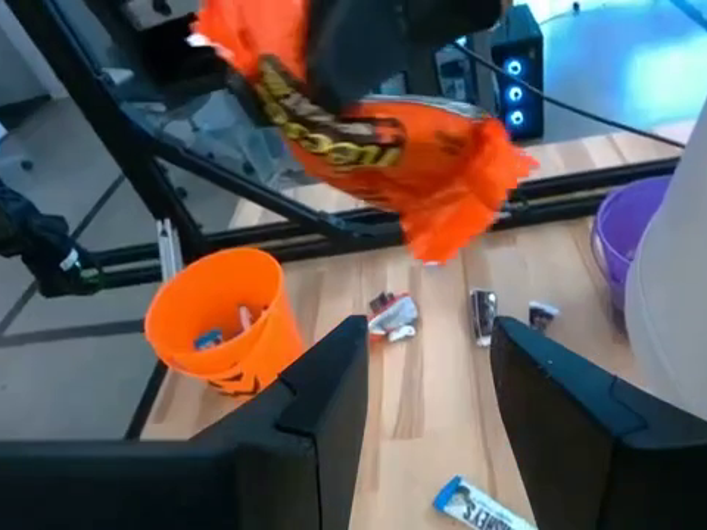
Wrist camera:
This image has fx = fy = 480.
From the hand's current position, the candy at 371,134 is to the left.
Measured in the wrist cam image, the candy at 371,134's vertical distance from the end effector's aim line is 4.6 cm up.
